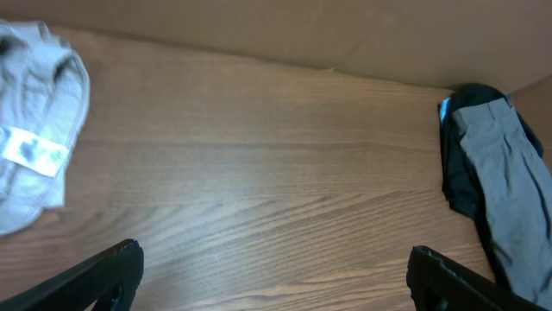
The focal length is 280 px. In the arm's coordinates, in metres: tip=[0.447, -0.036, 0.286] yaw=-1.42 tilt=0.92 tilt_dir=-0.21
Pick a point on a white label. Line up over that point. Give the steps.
White label: at (29, 150)
Where the gripper would land: (175, 264)
Offset right in the image: about -0.166 m
Offset up in the image: about 0.110 m
Image right, in the arm's axes = (cos(yaw), sin(yaw)) = (cos(-1.42), sin(-1.42)) = (0.150, -0.989)
Image up, in the arm's axes = (-sin(yaw), cos(yaw)) = (0.989, 0.150)
Move = offset right * image right + offset up * image up = -0.166 * (0.150, -0.989) + 0.110 * (0.989, 0.150) = (0.084, 0.181) m
New position = tip + move = (0.447, -0.036) + (0.084, 0.181) = (0.531, 0.145) m
Distance to move = sqrt(0.084^2 + 0.181^2) = 0.200 m
Lined up before moving (within 0.02 m)? 0.200 >= 0.02, so no
